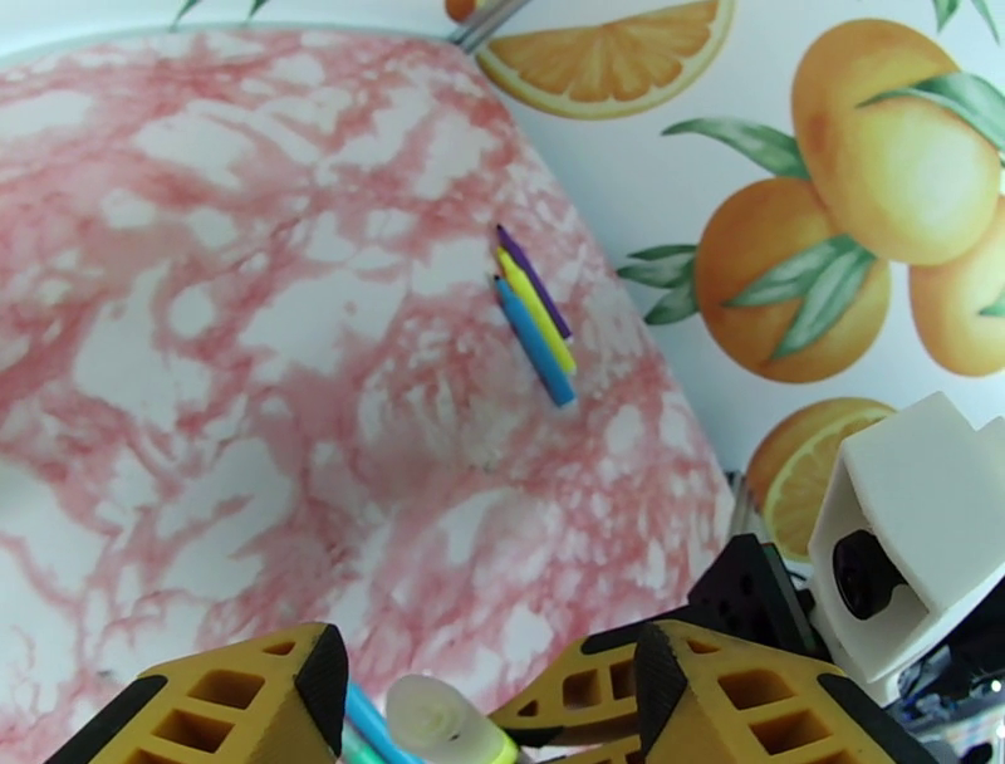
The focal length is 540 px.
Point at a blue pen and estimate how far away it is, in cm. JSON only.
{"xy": [545, 365], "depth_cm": 42.4}
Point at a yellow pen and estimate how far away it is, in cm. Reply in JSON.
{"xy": [518, 279], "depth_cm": 43.4}
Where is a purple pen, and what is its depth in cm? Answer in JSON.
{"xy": [508, 243], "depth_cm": 44.8}
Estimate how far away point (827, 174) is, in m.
0.483
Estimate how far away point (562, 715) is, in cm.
11.4
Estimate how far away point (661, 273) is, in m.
0.651
